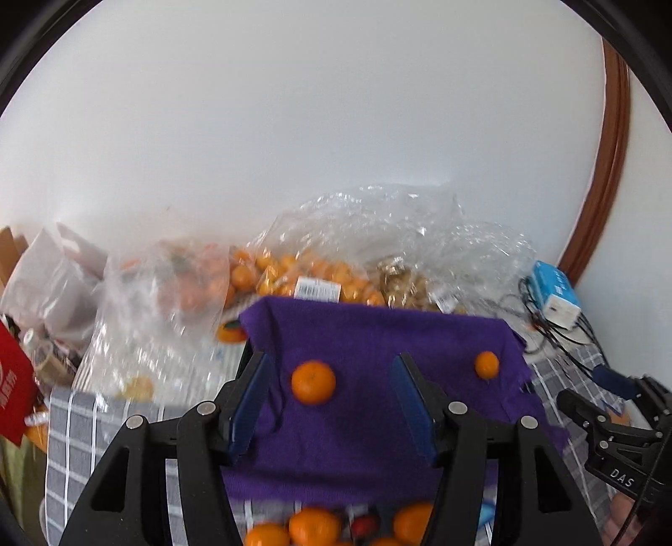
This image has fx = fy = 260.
Query: does the camera sit more than 0.5 metres from the purple cloth seen at (377, 335)
Return JSON.
Result: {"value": false}
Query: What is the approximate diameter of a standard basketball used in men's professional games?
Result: A standard men's professional basketball is approximately 24 centimetres in diameter.
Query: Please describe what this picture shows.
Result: The picture shows a black gripper with blue fingertips above a table on which a purple cloth, orange citrus fruits, clear plastic bags and a blue and white box are placed against a white wall.
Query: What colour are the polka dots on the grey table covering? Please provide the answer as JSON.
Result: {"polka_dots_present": false, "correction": "The grey table covering has a grid of pale lines rather than polka dots."}
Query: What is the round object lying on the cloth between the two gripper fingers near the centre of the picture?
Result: It is an orange citrus fruit.
Query: What distance separates the purple cloth seen at (377, 335) from point (324, 99) in m? Return JSON.
Result: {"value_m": 0.310}
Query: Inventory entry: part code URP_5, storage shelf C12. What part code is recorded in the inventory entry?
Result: The recorded part code is URP_5.
